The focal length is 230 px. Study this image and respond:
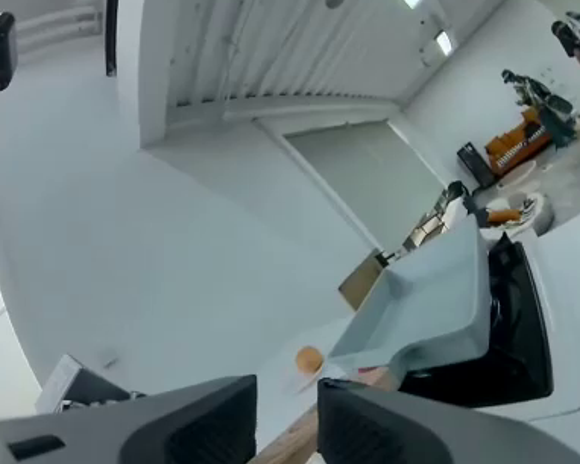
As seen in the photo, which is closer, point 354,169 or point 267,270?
point 267,270

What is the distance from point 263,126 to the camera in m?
2.193

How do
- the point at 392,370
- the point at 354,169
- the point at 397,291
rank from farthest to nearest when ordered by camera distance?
the point at 354,169, the point at 397,291, the point at 392,370

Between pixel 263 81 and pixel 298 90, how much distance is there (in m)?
0.650

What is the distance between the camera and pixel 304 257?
5.196 feet

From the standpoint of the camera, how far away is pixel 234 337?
111.0cm

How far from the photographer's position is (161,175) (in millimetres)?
1445

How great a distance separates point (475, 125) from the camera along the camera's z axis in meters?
3.923

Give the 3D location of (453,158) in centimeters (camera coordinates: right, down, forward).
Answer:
(361.3, -173.9, 447.9)

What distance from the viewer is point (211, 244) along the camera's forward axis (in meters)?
1.341

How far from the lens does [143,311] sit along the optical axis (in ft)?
3.236

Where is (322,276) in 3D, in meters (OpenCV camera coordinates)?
(0.228, 0.309, 1.560)

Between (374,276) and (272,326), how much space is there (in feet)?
2.923

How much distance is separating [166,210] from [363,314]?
4.571 ft

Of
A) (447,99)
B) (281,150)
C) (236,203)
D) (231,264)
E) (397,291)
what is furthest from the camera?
(447,99)

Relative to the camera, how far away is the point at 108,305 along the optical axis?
36.37 inches

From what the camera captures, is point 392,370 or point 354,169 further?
point 354,169

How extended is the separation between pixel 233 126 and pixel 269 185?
0.740 meters

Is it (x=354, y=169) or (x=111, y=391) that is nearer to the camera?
(x=111, y=391)

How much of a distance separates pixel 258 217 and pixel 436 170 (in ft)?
14.920

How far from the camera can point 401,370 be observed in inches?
4.94

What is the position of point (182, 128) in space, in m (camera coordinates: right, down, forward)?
(-0.843, -0.849, 1.692)

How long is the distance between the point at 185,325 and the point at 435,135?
229.68 inches
